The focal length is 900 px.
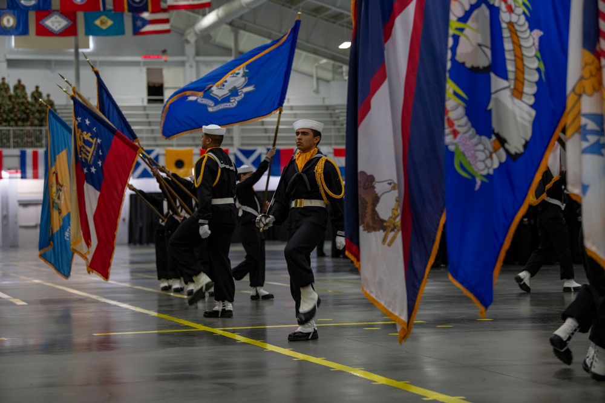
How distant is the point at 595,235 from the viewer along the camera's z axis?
4.48 meters

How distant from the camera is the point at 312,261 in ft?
67.7

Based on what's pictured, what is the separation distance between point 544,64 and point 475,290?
1255 mm

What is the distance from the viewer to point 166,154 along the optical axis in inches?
1242

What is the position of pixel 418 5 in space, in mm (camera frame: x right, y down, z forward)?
(655, -1111, 5109)

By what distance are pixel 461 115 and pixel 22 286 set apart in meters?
11.4

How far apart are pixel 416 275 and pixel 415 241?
191 mm

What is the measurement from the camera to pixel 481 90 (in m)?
4.69

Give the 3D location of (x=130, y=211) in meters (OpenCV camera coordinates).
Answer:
(-7.04, 0.42, 36.97)

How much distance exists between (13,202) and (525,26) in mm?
34928

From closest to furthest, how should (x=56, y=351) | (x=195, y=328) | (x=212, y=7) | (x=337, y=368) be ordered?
1. (x=337, y=368)
2. (x=56, y=351)
3. (x=195, y=328)
4. (x=212, y=7)

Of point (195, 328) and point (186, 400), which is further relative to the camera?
point (195, 328)

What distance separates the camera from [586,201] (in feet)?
14.7

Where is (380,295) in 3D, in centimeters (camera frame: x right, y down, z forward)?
(46, 55, 526)

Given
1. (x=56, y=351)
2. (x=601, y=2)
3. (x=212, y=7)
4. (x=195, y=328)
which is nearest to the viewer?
(x=601, y=2)

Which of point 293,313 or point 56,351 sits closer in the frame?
point 56,351

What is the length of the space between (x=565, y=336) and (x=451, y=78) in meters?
1.86

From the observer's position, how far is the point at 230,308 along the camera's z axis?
923cm

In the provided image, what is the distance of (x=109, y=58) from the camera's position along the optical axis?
42469 millimetres

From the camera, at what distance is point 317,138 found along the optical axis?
7.91m

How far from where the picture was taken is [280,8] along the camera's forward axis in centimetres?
3547

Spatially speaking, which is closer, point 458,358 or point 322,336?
point 458,358

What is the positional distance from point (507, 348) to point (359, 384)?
1.77 metres
